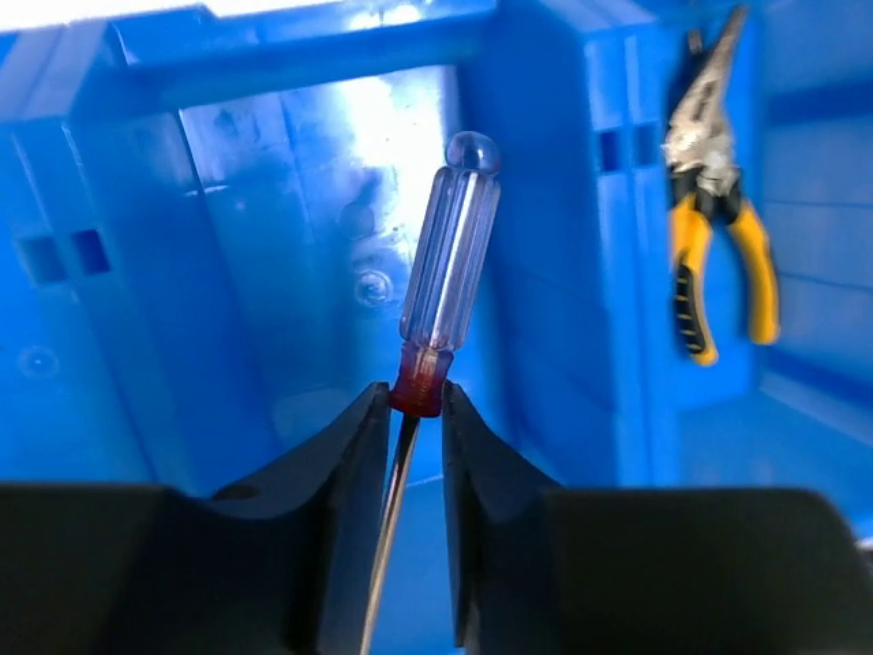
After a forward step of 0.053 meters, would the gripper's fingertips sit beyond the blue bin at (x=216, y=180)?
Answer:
no
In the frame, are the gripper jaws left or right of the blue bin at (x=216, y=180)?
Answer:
right
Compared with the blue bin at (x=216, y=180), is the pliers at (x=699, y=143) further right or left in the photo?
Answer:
right
